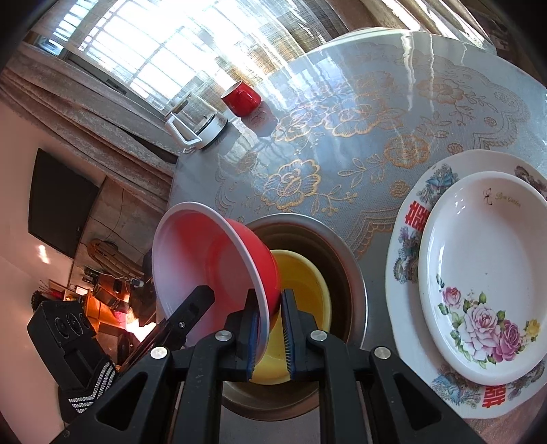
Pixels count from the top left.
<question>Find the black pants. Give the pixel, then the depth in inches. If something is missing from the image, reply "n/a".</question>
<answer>n/a</answer>
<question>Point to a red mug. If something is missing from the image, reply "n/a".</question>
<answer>(x=239, y=97)</answer>
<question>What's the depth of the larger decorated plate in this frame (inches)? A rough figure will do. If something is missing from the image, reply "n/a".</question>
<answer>5</answer>
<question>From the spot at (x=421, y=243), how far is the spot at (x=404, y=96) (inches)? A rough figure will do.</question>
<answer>10</answer>
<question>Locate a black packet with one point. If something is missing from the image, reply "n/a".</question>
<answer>n/a</answer>
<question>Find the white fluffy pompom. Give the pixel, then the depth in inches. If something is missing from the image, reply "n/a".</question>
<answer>n/a</answer>
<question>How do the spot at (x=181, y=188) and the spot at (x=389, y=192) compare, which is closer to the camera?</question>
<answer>spot at (x=389, y=192)</answer>
